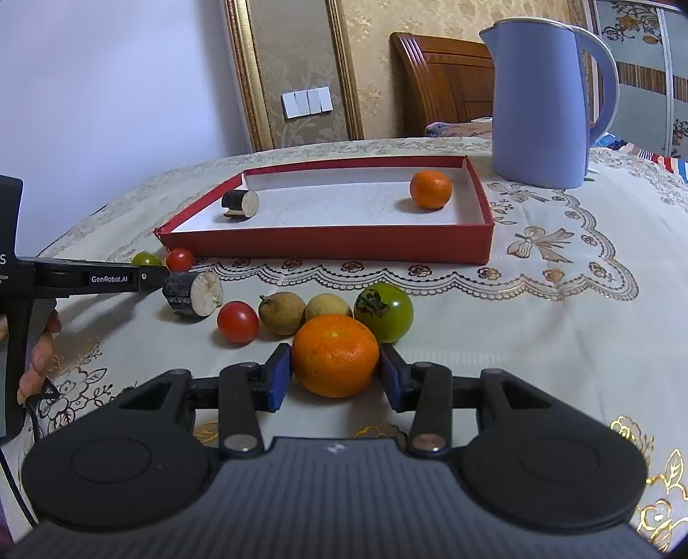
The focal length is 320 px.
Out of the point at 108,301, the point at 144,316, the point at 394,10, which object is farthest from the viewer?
the point at 394,10

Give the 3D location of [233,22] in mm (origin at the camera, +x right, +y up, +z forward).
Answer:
(-322, 801, 757)

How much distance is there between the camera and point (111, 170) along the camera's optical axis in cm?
86.4

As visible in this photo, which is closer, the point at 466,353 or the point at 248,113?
the point at 466,353

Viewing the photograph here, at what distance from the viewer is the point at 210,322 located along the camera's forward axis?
0.735ft

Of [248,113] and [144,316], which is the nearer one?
[144,316]

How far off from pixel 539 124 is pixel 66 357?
57.5 cm

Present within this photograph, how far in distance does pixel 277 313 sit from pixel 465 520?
0.165m

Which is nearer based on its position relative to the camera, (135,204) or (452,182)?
(452,182)

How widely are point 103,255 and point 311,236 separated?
1.134 ft

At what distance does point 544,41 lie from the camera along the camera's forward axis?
0.834 ft

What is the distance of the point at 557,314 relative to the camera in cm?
17.0

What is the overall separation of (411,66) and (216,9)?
772 mm

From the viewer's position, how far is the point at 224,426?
0.062 m

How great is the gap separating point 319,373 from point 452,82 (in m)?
1.438

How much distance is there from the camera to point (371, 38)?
1020 mm

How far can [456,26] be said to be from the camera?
1.137 meters

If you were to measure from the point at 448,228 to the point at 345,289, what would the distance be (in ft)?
0.284

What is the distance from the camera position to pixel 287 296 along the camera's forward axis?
19.8cm

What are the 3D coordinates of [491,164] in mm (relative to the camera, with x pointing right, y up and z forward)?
(243, 167, 434)

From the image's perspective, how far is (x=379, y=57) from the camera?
1.074 metres

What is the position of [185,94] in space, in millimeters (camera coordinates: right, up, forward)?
(-504, 605, 885)

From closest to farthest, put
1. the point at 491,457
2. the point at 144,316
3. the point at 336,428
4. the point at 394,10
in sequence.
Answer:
the point at 491,457, the point at 336,428, the point at 144,316, the point at 394,10
